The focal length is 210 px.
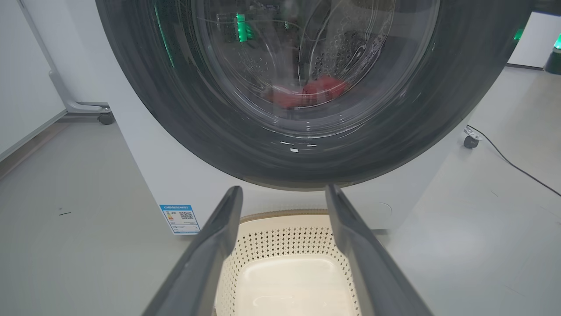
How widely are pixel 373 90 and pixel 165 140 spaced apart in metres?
0.338

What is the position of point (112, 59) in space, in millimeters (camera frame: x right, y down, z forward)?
(-204, -131, 249)

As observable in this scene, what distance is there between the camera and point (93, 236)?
1.371 feet

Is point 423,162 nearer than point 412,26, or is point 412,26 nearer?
point 412,26

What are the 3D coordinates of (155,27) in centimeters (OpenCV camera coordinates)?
(-13.8, -15.5, 22.7)

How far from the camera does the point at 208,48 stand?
276mm

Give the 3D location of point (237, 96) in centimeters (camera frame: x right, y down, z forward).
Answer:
(-6.4, -10.5, 31.4)

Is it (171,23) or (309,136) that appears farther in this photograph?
(309,136)

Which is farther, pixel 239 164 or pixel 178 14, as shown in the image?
pixel 239 164

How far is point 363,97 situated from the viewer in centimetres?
34.1

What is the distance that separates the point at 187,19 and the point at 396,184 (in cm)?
43.3

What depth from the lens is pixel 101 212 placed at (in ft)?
1.497

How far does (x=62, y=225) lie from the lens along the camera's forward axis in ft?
1.365

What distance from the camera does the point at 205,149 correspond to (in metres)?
0.317

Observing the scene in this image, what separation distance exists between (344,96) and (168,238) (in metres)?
0.460

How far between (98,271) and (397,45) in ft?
2.057

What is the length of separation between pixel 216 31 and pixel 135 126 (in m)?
0.182

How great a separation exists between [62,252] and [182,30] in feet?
1.512

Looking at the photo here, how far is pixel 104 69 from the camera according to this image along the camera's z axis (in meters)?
0.256

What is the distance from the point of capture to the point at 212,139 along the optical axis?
1.022 ft

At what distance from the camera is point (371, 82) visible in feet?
1.098
